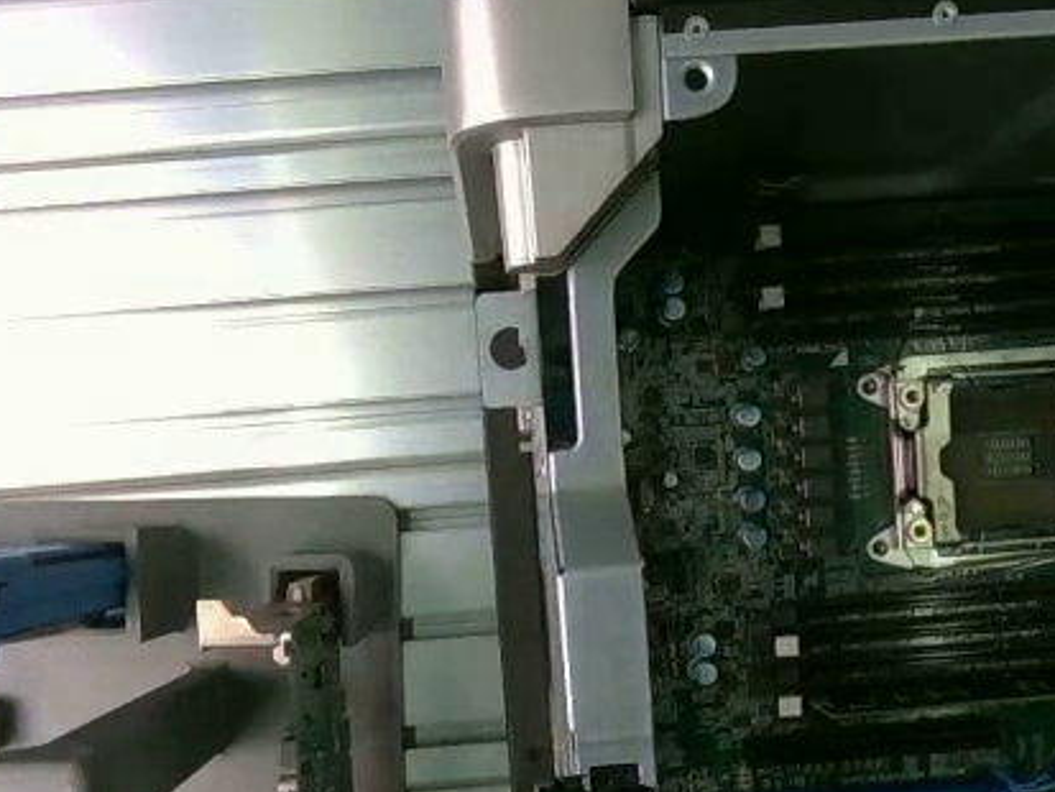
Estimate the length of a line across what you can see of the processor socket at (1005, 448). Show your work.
Actual size ≈ 7.4 cm
Opposite edges: (999, 352), (1013, 564)
Size in the image = √((1013 - 999)² + (564 - 352)²) = 212 px
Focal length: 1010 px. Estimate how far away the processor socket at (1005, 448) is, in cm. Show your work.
Depth = focal length · actual size / size in the image = 1010 · 7.4 / 212 = 35.3 cm
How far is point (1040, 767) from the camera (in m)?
0.35
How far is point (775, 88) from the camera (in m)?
0.22
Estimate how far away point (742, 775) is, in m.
0.35
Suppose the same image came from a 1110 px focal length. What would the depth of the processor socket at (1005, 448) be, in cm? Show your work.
Depth = focal length · actual size / size in the image = 1110 · 7.4 / 212 = 38.7 cm
